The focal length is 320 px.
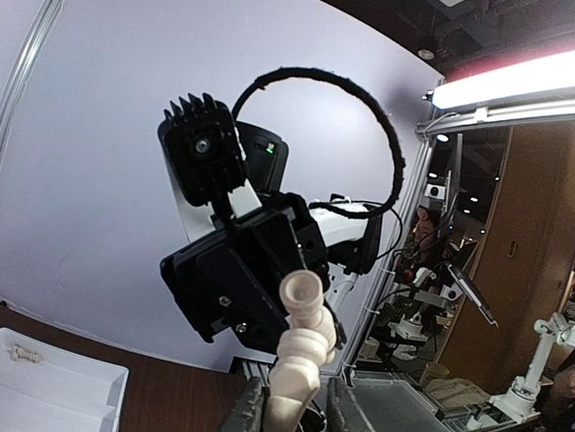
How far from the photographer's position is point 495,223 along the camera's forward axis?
254.9cm

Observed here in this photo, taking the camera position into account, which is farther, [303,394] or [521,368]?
[521,368]

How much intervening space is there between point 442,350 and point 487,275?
0.89 meters

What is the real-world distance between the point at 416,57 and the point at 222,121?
0.84 meters

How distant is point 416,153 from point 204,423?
80.4 centimetres

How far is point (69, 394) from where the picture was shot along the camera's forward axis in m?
0.38

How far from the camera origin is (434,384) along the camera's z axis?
46.41 inches

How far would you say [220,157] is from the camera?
0.15 meters

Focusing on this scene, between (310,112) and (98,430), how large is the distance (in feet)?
2.47

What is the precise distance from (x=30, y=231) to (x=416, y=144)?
3.272 feet

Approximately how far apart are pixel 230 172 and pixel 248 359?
71.0 centimetres

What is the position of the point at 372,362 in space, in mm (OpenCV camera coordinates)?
(291, 497, 973)

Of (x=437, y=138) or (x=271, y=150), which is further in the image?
(x=437, y=138)

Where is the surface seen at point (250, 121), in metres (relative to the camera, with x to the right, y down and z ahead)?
(-0.081, -0.209, 0.679)

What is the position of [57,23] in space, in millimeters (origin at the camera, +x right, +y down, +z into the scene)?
(-549, -463, 524)

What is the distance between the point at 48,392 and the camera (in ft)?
1.19

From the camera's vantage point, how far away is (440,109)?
0.67m

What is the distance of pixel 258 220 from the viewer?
0.588 ft

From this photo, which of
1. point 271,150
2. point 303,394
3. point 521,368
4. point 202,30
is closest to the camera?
point 303,394

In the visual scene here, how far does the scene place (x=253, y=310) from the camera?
0.14 m

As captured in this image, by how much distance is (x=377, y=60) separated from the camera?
2.417ft

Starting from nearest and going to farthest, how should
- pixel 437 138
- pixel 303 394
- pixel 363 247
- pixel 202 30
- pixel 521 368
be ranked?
pixel 303 394
pixel 363 247
pixel 202 30
pixel 437 138
pixel 521 368

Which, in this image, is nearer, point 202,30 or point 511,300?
point 202,30
